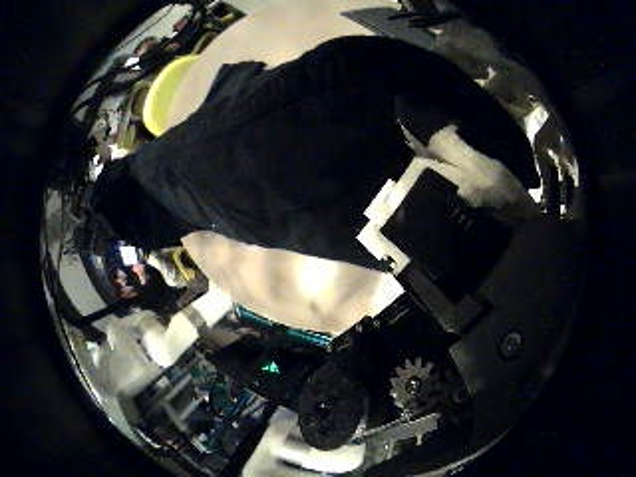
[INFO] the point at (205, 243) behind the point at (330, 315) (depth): 7 cm
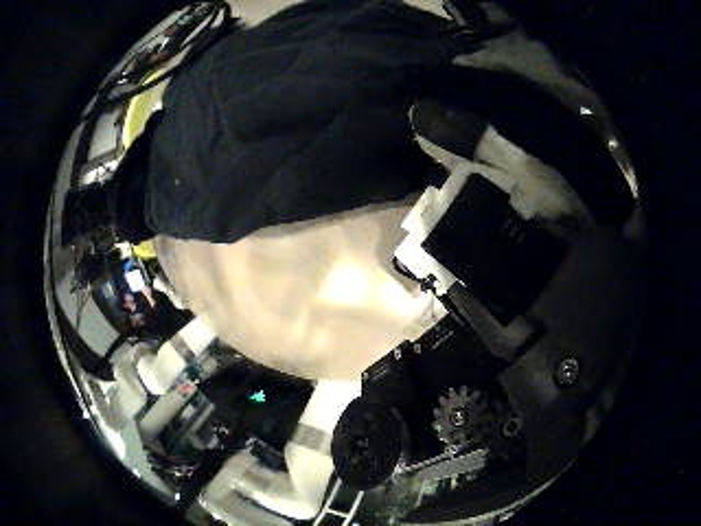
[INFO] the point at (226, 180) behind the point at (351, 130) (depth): 4 cm
